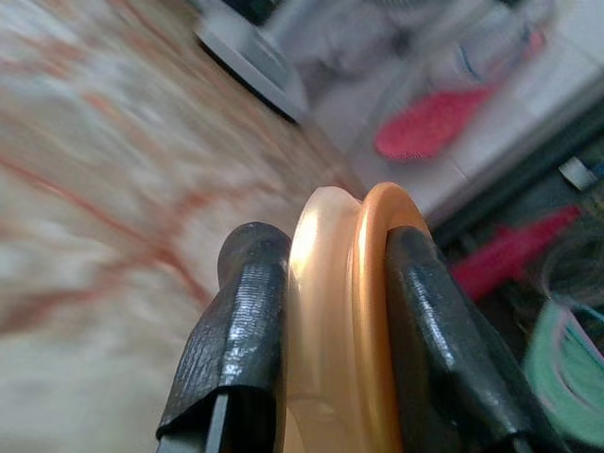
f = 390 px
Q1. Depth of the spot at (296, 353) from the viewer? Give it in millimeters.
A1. 73

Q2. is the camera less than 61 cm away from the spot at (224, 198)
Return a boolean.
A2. true

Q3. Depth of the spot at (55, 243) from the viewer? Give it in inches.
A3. 9.0

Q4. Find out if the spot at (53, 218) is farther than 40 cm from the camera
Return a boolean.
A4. false

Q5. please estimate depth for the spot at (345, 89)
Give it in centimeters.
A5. 95.6

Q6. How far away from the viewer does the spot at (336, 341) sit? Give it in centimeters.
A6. 7.3

